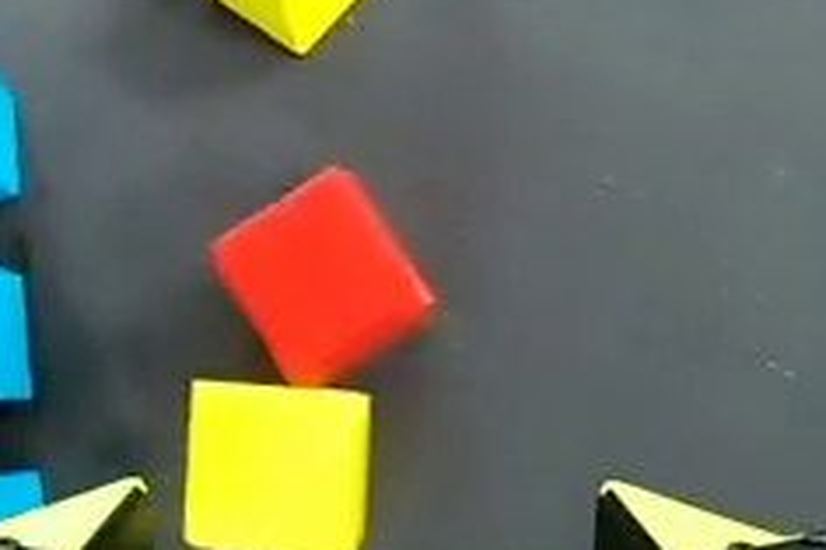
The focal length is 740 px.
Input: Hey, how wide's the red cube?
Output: roughly 31 mm
